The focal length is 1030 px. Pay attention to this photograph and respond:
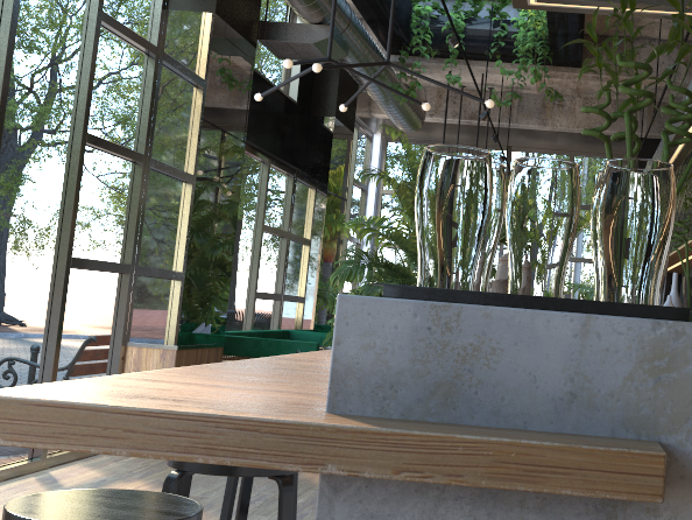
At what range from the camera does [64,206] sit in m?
7.05

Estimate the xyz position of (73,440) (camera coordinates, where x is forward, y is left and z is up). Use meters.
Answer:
(1.28, 0.31, -0.21)

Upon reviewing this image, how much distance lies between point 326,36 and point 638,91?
6.02m

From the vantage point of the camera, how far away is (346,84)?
40.4 ft

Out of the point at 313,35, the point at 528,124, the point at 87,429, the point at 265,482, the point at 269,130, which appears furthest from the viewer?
the point at 528,124

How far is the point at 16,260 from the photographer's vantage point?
21.6ft

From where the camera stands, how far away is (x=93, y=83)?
23.8 feet

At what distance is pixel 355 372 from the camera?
134 cm

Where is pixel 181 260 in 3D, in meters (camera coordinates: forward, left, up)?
(7.96, 1.18, 0.00)

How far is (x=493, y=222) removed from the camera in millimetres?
1463

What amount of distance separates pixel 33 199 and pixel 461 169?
5693mm

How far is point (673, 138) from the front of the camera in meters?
5.84

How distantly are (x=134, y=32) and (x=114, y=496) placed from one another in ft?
18.3

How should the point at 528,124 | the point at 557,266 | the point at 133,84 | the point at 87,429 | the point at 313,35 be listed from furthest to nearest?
the point at 528,124, the point at 313,35, the point at 133,84, the point at 557,266, the point at 87,429

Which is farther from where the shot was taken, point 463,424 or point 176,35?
point 176,35

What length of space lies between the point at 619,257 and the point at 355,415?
392 mm

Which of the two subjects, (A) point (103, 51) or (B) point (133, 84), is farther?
(B) point (133, 84)

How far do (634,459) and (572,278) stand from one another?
14.6 meters

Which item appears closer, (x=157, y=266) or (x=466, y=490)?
(x=466, y=490)

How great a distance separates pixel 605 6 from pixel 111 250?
4.99 m

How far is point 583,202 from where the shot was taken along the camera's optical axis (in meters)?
15.4

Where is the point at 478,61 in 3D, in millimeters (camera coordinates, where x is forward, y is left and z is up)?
(11629, -1481, 2258)

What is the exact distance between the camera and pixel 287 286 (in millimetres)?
11925
